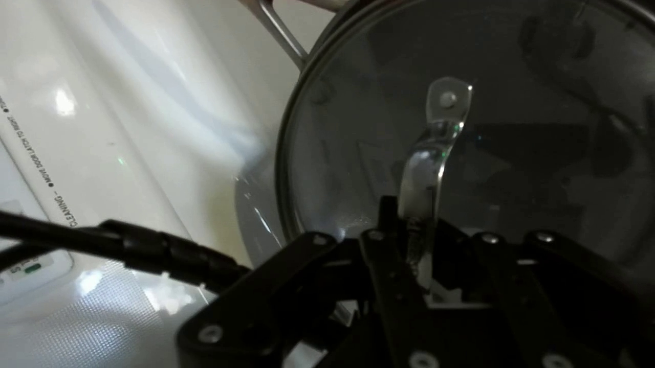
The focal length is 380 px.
Measured from the camera, the farther of the spot at <29, 338> and the spot at <137, 221> is the spot at <137, 221>.
Judging by eye, the spot at <93, 82> is 23.5cm from the camera.
The camera is separated from the spot at <22, 70> by 21.1cm.
From the viewpoint of this photo, the spot at <21, 145> is 19.7cm away.
Measured from the camera, the spot at <74, 146> is 21.1cm away.
From the viewpoint of this photo, the spot at <136, 175> is 22.5cm away.
The actual distance between the spot at <21, 145> and the spot at <136, 175> is close to 5.6cm.
A string stretched from the spot at <74, 146> to the spot at <93, 82> would measure 5.0cm.
